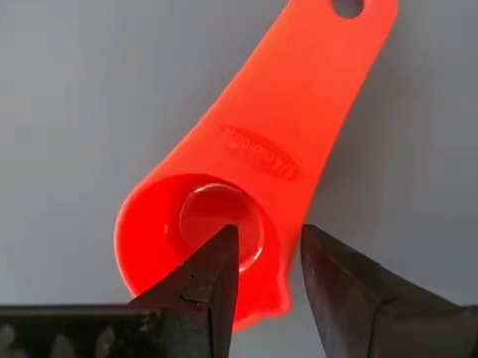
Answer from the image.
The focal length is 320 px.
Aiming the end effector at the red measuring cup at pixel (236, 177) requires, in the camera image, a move up.
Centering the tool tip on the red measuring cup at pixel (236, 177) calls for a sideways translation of 12 millimeters to the left.
